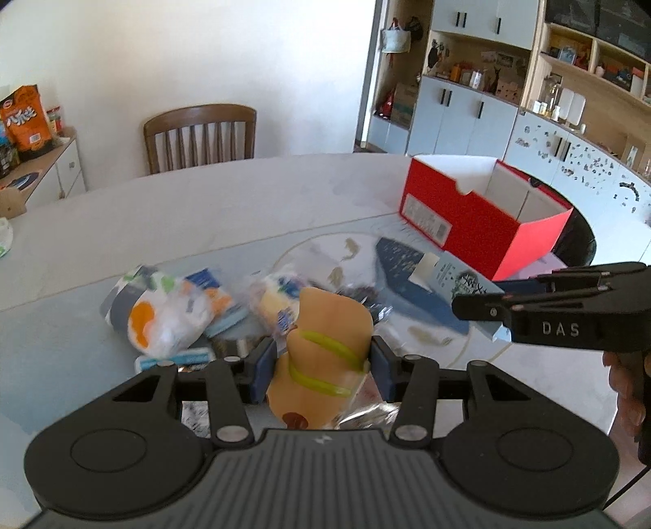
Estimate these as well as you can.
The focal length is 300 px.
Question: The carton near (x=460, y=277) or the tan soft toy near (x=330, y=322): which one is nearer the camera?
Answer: The tan soft toy.

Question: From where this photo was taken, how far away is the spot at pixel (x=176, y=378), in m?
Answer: 0.086 m.

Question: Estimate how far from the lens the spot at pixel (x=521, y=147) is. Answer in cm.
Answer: 166.5 cm.

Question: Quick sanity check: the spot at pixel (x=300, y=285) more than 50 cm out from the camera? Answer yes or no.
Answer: No.

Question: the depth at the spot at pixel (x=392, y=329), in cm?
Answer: 31.4 cm.

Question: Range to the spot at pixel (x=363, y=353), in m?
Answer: 0.138 m.

